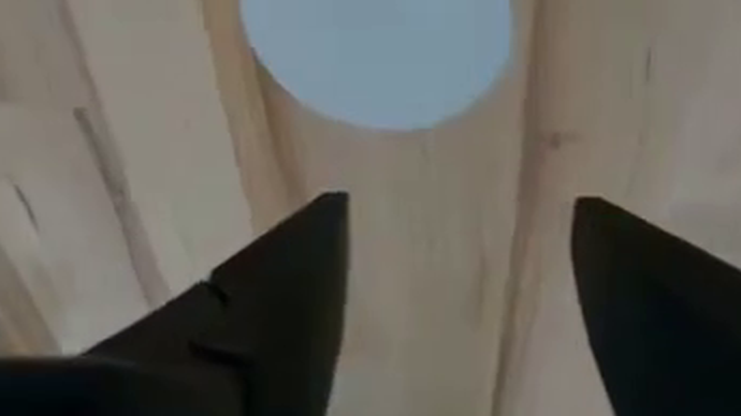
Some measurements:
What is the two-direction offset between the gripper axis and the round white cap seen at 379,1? left 1 cm, then up 4 cm
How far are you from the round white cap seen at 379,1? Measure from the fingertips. around 4 cm
